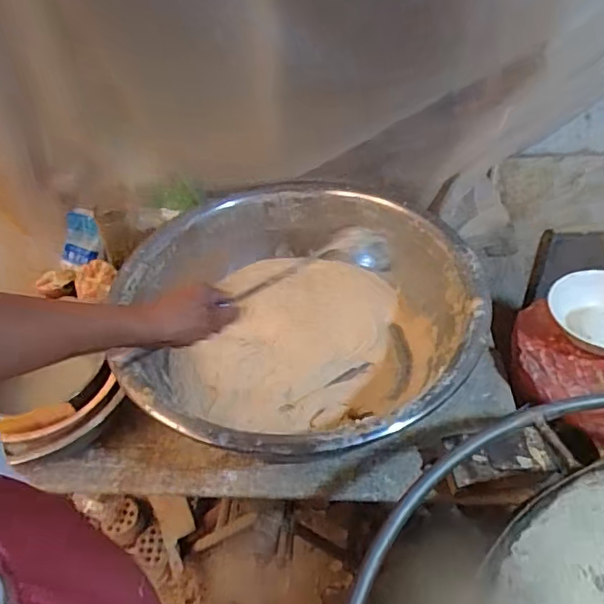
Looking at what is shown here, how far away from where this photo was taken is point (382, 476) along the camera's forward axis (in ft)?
2.690

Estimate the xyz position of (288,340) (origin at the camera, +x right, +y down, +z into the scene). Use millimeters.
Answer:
(-26, 71, 1005)

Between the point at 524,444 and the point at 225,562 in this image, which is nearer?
the point at 524,444

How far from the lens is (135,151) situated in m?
1.066

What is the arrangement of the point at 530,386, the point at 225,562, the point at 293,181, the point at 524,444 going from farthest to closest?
the point at 225,562
the point at 293,181
the point at 530,386
the point at 524,444

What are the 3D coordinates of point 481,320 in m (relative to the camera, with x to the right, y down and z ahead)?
(0.268, 0.027, 0.804)

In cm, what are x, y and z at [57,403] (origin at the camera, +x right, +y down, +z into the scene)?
(-37.0, 15.3, 81.5)

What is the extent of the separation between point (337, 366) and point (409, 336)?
0.169 m

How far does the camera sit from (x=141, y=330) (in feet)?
1.821

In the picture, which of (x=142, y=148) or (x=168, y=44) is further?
(x=142, y=148)

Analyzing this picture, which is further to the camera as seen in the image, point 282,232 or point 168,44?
point 282,232

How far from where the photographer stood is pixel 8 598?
23.2 cm

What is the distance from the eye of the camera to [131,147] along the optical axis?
3.476 ft

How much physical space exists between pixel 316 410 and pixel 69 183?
2.305ft

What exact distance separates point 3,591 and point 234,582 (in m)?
1.226

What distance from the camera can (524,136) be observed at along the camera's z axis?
927 millimetres

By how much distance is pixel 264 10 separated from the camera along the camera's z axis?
0.895 meters

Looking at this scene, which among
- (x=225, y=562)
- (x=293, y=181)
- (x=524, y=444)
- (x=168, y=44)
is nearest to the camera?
(x=524, y=444)

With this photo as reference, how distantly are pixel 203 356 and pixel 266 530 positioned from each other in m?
0.341

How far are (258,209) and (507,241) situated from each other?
0.515m

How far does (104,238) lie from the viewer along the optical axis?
1.140m

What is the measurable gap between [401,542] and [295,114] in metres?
1.057

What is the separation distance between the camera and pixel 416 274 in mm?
1038
